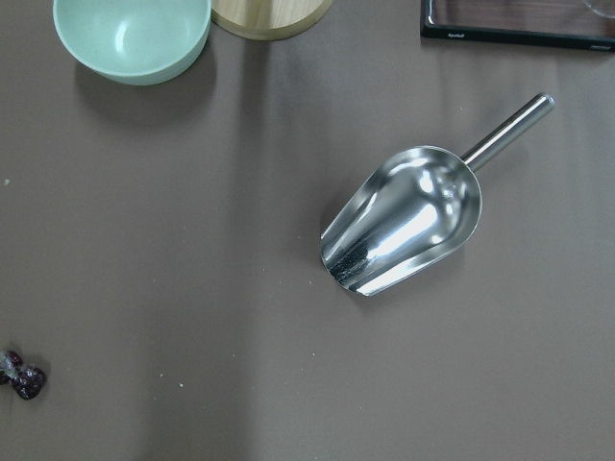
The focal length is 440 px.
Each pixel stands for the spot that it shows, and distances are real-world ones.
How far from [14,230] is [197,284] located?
17.4 centimetres

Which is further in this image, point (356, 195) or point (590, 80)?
point (590, 80)

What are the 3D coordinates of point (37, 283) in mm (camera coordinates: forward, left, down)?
(396, 242, 49)

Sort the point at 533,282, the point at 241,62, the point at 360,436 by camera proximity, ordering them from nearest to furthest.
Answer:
the point at 360,436 → the point at 533,282 → the point at 241,62

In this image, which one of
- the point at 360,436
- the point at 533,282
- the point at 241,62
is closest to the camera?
the point at 360,436

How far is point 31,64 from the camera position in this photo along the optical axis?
0.430m

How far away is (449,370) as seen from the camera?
0.395 meters

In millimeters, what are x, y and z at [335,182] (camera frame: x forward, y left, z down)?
(420, -26, -44)

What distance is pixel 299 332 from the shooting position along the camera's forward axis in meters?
0.397

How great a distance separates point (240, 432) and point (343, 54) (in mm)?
366

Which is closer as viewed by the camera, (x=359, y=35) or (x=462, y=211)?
(x=462, y=211)

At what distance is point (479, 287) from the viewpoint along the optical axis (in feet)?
1.339

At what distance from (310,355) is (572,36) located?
40.1 centimetres

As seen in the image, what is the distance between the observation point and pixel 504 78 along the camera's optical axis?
0.443 metres

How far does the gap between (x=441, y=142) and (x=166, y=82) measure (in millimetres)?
273

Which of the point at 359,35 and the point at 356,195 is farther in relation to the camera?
the point at 359,35

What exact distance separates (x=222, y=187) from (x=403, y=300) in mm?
196

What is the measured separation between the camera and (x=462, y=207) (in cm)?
38.9

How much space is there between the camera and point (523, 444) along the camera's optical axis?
0.387 meters

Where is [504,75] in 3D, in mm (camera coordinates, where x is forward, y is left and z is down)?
(444, -195, -154)

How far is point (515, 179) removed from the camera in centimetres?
42.6

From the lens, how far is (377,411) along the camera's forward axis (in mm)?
388

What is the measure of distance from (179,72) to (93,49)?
0.263 feet
